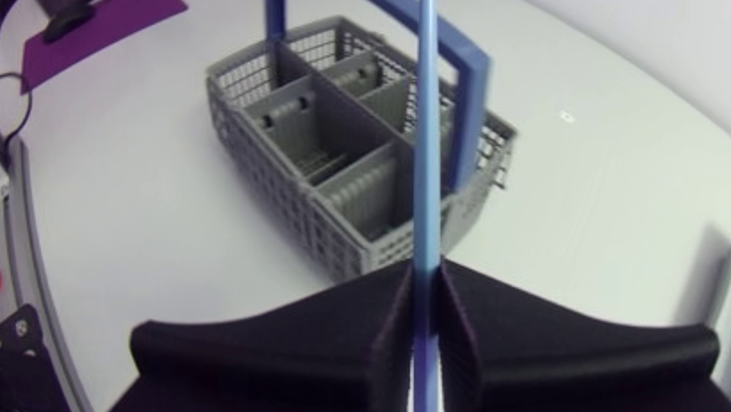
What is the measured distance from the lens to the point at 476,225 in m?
0.373

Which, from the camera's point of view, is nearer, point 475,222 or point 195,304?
point 195,304

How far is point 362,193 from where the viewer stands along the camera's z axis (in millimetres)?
280

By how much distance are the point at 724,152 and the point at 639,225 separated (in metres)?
0.290

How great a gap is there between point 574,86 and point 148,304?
1.946 ft

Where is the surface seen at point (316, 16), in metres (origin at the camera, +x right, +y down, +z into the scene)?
(-0.086, -0.297, 0.596)

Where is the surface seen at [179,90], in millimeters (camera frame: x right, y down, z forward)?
(-250, -143, 480)

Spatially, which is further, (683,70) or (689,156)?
(683,70)

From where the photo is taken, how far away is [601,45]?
0.599 m

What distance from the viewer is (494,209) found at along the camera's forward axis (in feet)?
1.259

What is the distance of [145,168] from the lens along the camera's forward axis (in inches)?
15.82

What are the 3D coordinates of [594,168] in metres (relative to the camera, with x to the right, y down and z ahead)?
(0.266, -0.040, 0.419)

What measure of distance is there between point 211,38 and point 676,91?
31.11 inches

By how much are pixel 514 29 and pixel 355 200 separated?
19.84 inches

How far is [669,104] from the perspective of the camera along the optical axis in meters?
0.508

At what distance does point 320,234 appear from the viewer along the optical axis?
268 millimetres

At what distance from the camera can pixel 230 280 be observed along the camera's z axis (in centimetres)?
33.4

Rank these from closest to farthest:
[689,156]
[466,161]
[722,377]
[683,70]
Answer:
[466,161] → [722,377] → [689,156] → [683,70]

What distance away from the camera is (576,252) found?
0.354m

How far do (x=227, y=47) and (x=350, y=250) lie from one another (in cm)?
43.8

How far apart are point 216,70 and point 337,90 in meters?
0.113

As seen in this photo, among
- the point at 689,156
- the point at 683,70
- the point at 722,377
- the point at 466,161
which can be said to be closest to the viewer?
the point at 466,161
